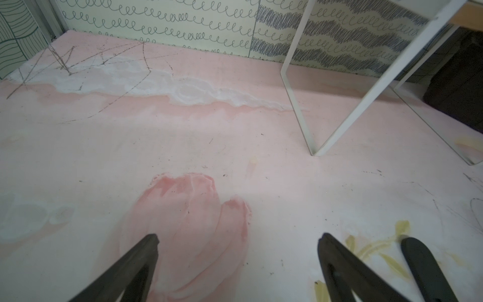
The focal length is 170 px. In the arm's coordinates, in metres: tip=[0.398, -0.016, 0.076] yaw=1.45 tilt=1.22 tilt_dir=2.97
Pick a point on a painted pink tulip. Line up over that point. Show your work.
Painted pink tulip: at (200, 228)
Going straight down, the gripper lands at: (229, 265)
Error right in the image ≈ -0.026 m
Error up in the image ≈ 0.026 m
Image right, in the arm's axes = (cos(yaw), sin(yaw)) = (cos(1.45), sin(1.45)) = (0.121, 0.993)
Image up, in the arm's axes = (-sin(yaw), cos(yaw)) = (-0.993, 0.121)
Move = error right * image right + error up * image up = -0.026 * (0.121, 0.993) + 0.026 * (-0.993, 0.121) = (-0.029, -0.023) m
New position = tip + move = (0.398, -0.016) + (-0.029, -0.023) = (0.369, -0.039) m
Distance to move = sqrt((-0.029)^2 + (-0.023)^2) = 0.037 m
Lined up to begin with (within 0.02 m)? 0.037 >= 0.02, so no
